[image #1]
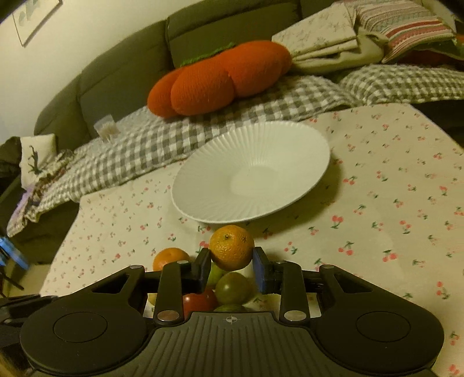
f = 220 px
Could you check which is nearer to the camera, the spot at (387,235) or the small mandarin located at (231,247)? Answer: the small mandarin located at (231,247)
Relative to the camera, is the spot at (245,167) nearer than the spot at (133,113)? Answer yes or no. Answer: yes
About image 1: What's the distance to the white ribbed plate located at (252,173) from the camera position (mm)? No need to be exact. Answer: 308 millimetres
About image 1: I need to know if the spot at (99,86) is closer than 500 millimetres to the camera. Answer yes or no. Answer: no
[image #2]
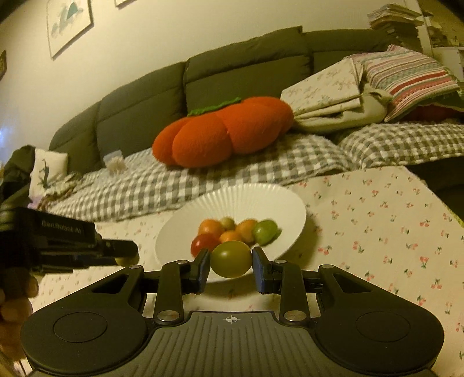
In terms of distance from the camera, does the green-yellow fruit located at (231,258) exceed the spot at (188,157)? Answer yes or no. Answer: no
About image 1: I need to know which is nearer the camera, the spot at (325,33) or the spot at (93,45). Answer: the spot at (325,33)
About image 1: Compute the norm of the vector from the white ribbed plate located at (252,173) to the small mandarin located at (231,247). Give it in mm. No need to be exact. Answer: 191 millimetres
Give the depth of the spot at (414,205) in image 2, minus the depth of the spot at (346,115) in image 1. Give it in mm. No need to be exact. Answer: -82 millimetres
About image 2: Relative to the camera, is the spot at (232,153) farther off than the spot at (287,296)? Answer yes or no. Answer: yes
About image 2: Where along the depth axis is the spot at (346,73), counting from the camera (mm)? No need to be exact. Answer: 482 millimetres
